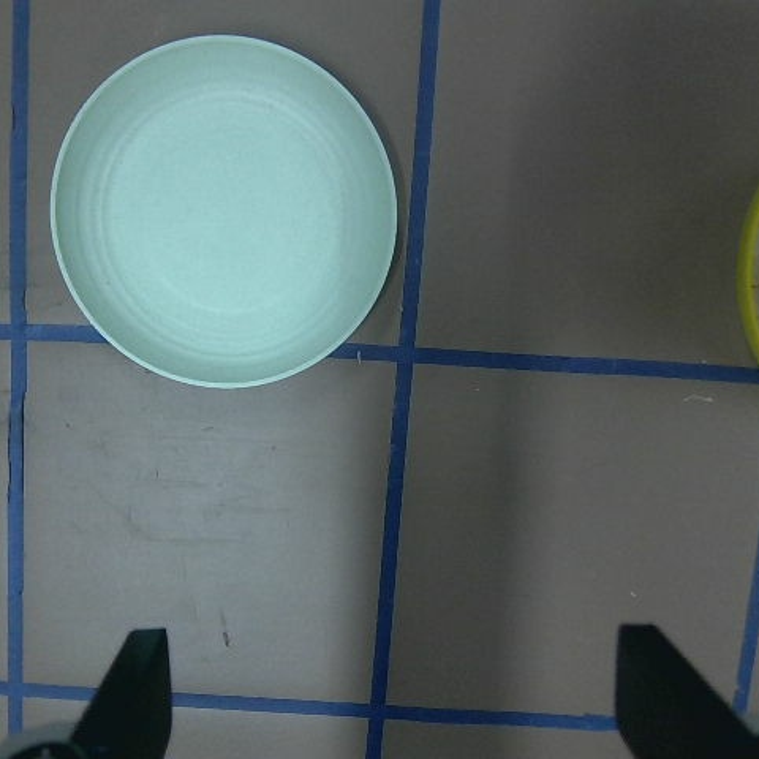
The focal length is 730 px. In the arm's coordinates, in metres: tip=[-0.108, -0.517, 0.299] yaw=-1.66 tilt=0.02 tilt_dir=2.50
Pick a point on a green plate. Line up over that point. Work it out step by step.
Green plate: at (225, 209)
Spot straight below the gripper: (356, 414)
Gap right in the image ≈ -0.079 m
Gap up in the image ≈ 0.127 m
Image right, in the arm's axes = (cos(yaw), sin(yaw)) = (cos(-1.66), sin(-1.66)) = (-0.089, -0.996)
Image up, in the arm's axes = (-sin(yaw), cos(yaw)) = (0.996, -0.089)
Move = gap right · image right + gap up · image up = -0.079 · (-0.089, -0.996) + 0.127 · (0.996, -0.089) = (0.134, 0.067) m
Target = tip + move = (-0.108, -0.517) + (0.134, 0.067) = (0.026, -0.450) m
Distance to move = √(0.134² + 0.067²) = 0.150 m
Lined up before moving (within 0.02 m)? 0.150 ≥ 0.02, so no
